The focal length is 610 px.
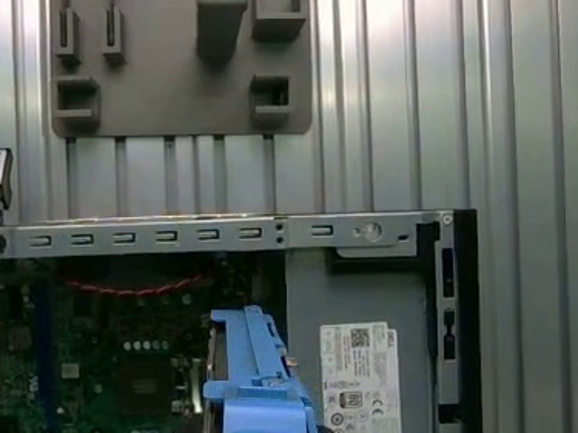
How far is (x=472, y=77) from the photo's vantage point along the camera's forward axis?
52.1 cm

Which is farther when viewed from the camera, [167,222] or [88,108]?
[88,108]

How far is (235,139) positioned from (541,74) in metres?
0.258

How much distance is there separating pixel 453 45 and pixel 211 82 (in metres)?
0.201

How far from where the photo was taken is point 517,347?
52.2cm

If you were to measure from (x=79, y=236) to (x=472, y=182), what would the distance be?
0.334 meters

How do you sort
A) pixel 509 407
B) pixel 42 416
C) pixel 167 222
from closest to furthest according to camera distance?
1. pixel 167 222
2. pixel 42 416
3. pixel 509 407

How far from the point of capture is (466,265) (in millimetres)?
340

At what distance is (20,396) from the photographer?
0.450 m

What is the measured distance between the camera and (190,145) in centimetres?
48.5

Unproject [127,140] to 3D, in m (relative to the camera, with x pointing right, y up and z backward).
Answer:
(-0.129, 0.060, -0.477)

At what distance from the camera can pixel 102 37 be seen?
0.465 metres

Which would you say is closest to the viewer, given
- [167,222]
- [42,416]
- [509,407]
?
[167,222]

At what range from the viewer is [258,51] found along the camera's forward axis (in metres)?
0.488

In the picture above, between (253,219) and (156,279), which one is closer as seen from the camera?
(253,219)

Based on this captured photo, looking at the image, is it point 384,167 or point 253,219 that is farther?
point 384,167

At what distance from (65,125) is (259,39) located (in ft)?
0.552

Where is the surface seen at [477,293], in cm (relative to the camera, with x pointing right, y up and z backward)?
(9.9, -4.1, -34.0)

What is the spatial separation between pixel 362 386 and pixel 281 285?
0.071 metres

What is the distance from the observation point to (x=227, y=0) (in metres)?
0.346

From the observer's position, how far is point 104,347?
0.461 m

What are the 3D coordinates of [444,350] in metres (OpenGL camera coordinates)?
(0.082, -0.072, -0.340)

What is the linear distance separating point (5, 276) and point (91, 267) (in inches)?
2.63
